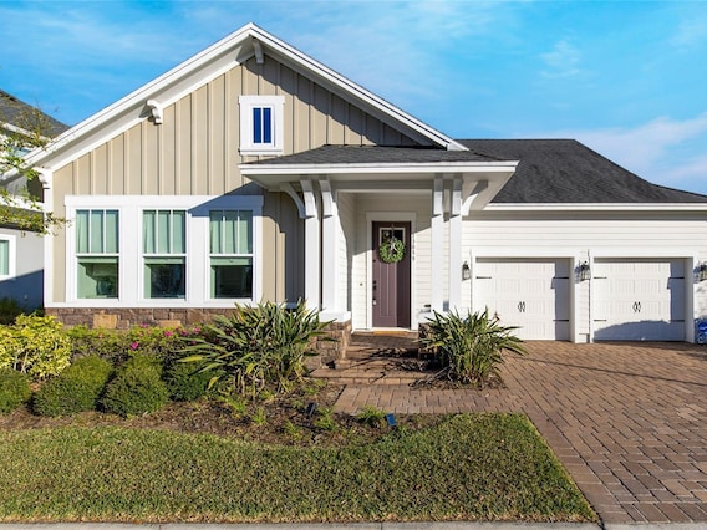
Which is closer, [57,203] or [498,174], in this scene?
[498,174]

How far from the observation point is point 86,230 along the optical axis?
9618mm

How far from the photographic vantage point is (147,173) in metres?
9.54

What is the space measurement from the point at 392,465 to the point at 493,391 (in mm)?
3089

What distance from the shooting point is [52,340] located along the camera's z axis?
23.7 feet

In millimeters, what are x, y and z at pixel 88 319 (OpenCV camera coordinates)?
(-4953, 1015, 9489)

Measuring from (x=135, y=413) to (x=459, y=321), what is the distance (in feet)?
14.9

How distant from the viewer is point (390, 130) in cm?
922

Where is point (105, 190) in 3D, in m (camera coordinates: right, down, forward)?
(-4.70, -1.41, 9.59)

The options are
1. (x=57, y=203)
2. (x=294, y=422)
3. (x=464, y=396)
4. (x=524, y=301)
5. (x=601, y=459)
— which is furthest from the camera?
(x=524, y=301)

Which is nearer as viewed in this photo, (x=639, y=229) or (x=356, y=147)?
(x=356, y=147)

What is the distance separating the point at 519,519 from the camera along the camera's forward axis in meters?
3.37

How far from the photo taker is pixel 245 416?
572cm

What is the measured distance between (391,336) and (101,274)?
5706 mm

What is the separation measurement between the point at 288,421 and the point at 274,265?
420 centimetres

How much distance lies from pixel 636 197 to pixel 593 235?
1.32m

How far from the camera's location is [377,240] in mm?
11043

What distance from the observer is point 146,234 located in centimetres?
953

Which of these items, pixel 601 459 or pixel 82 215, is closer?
pixel 601 459

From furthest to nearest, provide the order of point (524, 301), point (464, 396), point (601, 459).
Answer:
point (524, 301)
point (464, 396)
point (601, 459)

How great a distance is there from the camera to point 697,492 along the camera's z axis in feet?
12.2

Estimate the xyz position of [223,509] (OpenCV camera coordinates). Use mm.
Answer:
(-918, 1730, 3548)

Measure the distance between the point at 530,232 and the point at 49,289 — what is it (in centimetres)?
1010
